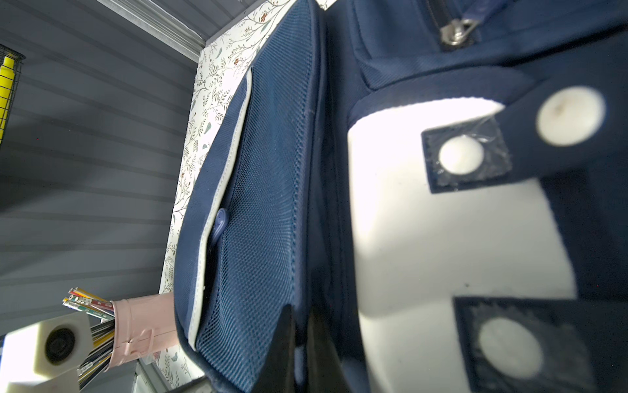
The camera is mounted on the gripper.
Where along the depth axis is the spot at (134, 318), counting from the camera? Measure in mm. It's 351 millimetres away.
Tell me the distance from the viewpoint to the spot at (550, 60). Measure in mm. It's about 69 millimetres away.
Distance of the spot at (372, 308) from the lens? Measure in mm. Roughly 90 millimetres from the viewpoint.
